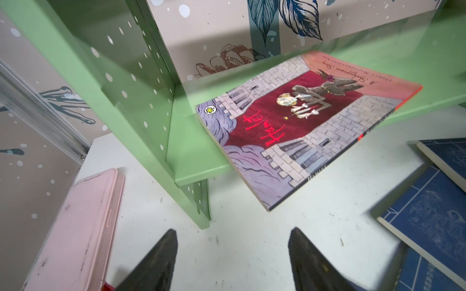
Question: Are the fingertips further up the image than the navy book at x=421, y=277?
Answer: yes

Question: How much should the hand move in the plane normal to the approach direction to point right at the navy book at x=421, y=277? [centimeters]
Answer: right by 18, down by 9

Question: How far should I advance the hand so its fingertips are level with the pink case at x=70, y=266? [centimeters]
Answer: 6

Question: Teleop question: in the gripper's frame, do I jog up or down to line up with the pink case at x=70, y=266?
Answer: down

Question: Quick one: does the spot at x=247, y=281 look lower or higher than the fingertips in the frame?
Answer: lower

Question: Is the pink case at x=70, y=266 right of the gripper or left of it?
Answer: left

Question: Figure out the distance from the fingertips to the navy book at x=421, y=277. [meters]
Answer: 0.21

